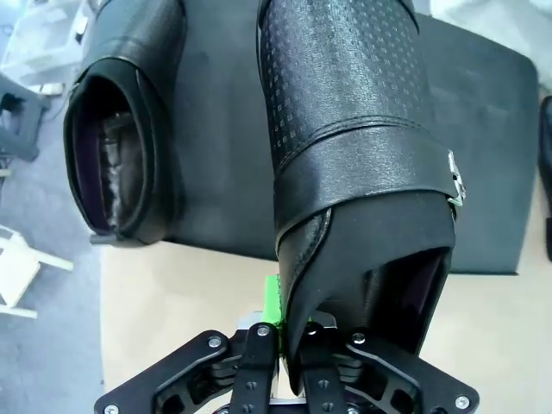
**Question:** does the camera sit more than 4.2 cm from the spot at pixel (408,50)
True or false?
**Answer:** true

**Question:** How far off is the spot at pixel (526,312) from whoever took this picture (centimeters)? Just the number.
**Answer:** 33.6

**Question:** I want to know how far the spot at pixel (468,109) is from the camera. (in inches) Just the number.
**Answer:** 10.0

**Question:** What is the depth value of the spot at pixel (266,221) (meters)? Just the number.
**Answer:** 0.269

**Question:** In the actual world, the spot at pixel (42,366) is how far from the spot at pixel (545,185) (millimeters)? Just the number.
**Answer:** 1967

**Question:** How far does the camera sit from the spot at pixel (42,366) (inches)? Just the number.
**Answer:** 44.1

